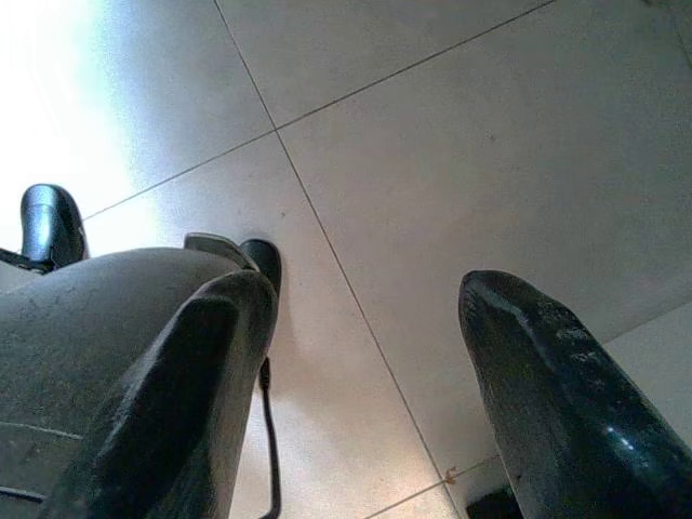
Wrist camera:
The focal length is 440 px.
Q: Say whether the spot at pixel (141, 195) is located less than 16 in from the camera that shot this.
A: no
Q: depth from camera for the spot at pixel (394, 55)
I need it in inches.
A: 23.5 in
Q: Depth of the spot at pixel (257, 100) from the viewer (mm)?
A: 593 mm
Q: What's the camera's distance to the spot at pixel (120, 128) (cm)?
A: 58.8 cm
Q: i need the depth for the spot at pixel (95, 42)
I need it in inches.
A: 22.7 in
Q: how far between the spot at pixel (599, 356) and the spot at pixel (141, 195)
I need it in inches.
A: 24.8 in
